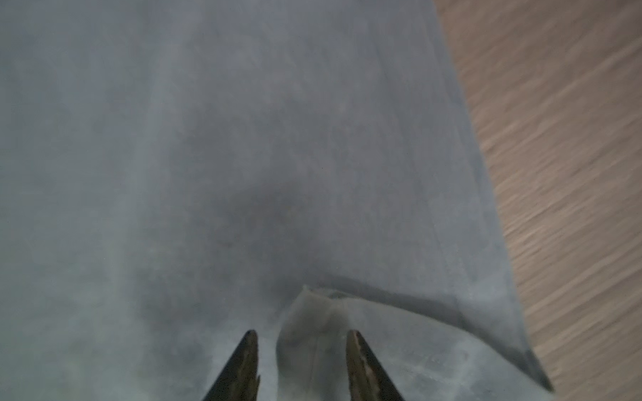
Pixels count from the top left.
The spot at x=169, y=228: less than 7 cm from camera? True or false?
False

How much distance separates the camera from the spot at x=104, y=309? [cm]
10.6

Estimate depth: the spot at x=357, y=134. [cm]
11.3

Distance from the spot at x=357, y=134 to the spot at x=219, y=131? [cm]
6.5

